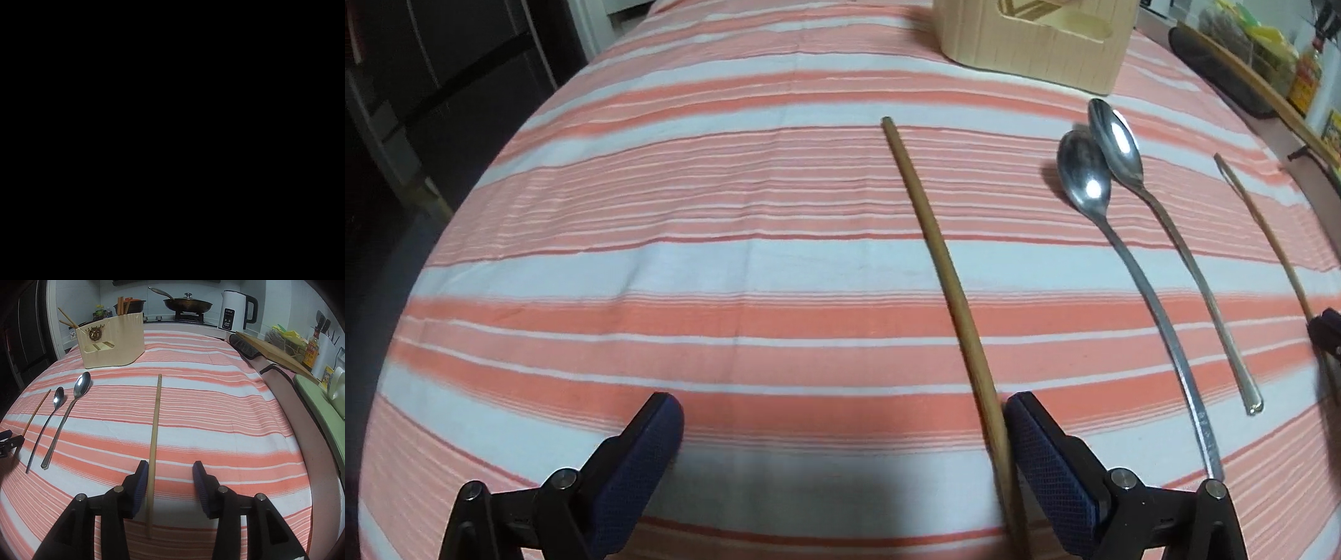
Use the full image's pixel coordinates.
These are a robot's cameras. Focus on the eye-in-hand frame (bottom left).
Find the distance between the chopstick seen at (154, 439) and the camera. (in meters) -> Approximately 0.146 meters.
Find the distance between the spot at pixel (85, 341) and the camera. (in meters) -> Approximately 0.222 meters.
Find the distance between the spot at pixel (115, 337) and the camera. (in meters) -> Approximately 0.220 meters.
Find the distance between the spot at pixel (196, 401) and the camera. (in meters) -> Approximately 0.187 meters.
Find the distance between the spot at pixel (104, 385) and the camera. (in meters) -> Approximately 0.220 meters.
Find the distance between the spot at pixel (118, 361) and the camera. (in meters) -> Approximately 0.268 meters.
